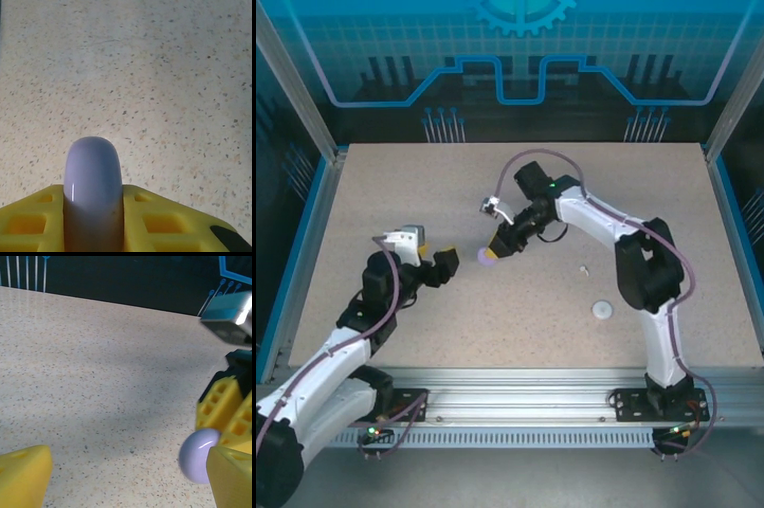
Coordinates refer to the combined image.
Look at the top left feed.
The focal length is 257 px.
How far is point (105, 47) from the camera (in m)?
0.28
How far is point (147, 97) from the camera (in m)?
0.23
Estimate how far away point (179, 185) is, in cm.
19.4
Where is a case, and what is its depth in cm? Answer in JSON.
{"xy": [92, 180], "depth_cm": 8.1}
